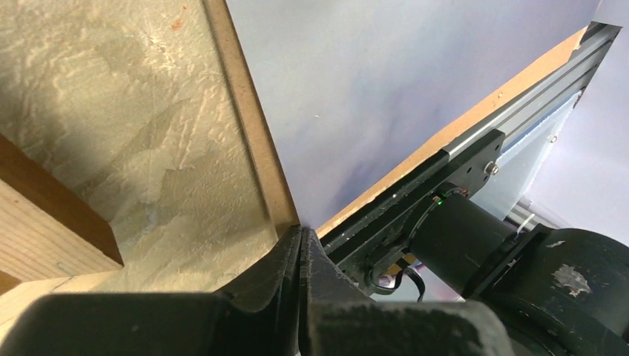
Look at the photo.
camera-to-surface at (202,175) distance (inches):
4
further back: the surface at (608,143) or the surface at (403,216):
surface at (608,143)
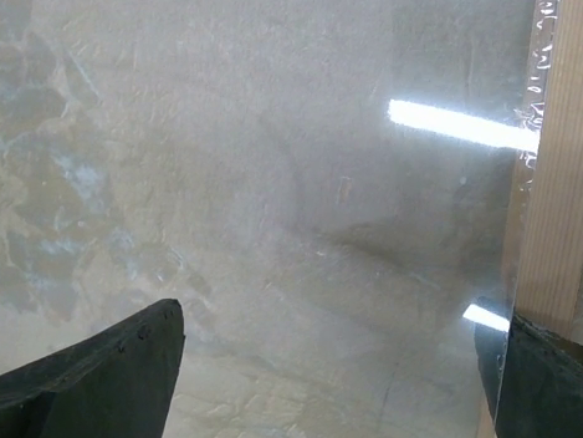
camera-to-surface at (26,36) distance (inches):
8
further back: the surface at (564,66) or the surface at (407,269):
surface at (407,269)
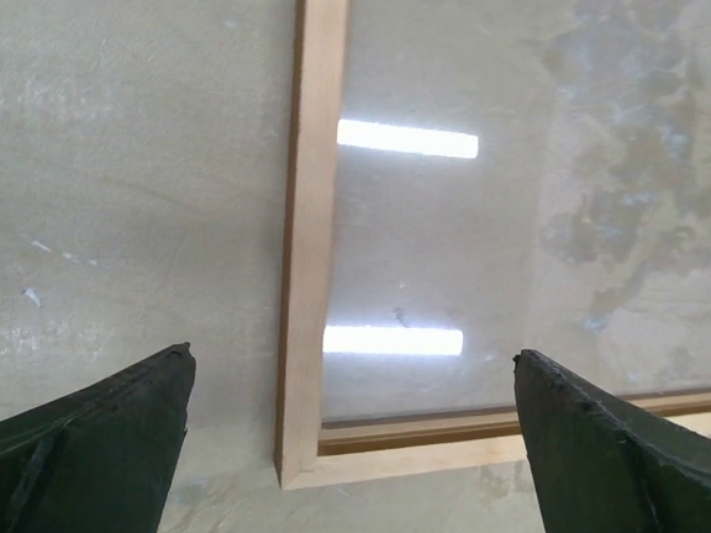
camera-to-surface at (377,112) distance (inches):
9
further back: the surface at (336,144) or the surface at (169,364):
surface at (336,144)
